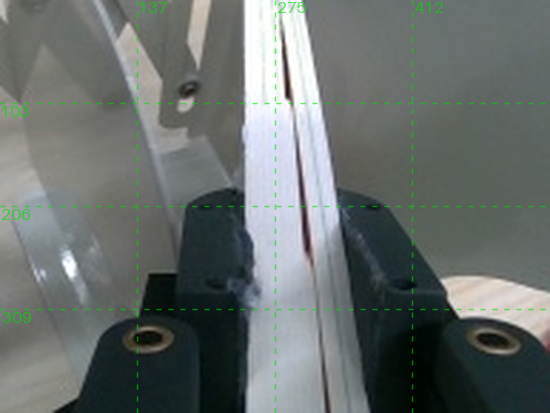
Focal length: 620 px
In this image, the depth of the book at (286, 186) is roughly 9.8 centimetres.
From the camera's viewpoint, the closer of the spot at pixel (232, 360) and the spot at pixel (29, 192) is the spot at pixel (232, 360).
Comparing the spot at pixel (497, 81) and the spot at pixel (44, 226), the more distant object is the spot at pixel (44, 226).
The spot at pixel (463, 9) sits 10.5 centimetres from the camera.
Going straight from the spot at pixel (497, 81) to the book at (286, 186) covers 3.9 centimetres.
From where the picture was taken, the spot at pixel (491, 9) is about 9.9 centimetres away.
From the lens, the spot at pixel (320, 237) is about 9.4 centimetres away.
